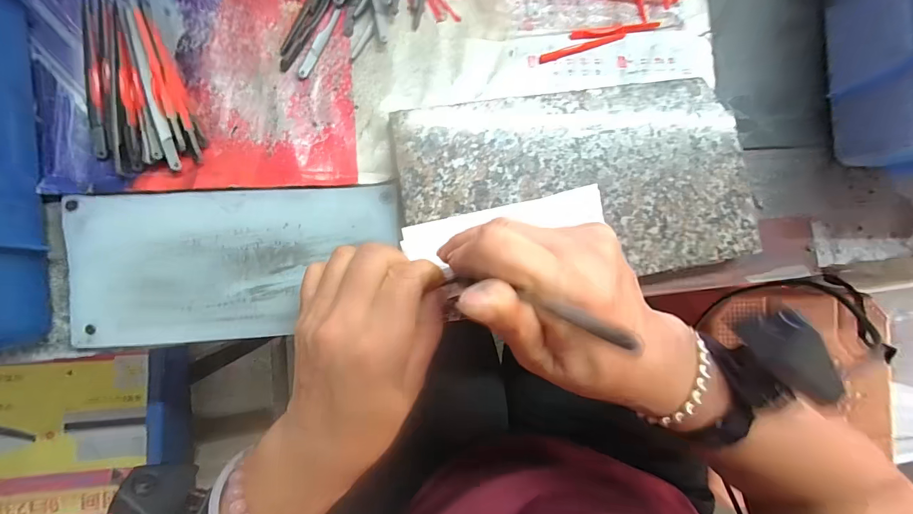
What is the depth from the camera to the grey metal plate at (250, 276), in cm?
25.0
